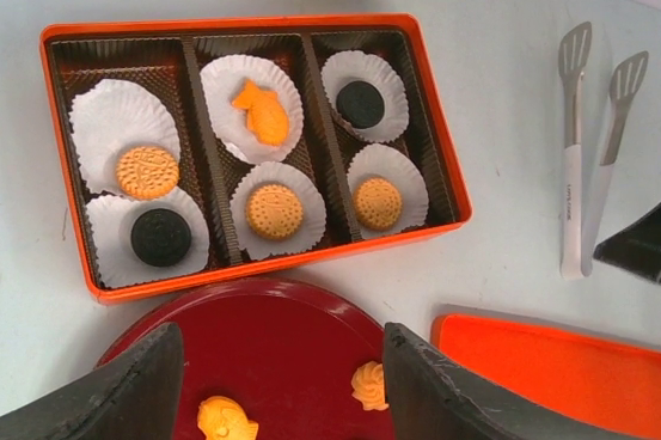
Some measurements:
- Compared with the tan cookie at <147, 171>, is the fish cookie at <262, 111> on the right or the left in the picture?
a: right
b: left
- a
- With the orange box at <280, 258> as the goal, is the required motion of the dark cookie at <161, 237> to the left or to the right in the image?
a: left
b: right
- b
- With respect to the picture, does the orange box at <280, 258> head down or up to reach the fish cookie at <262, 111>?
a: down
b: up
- b
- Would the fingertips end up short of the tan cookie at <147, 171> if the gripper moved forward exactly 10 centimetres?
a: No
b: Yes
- b
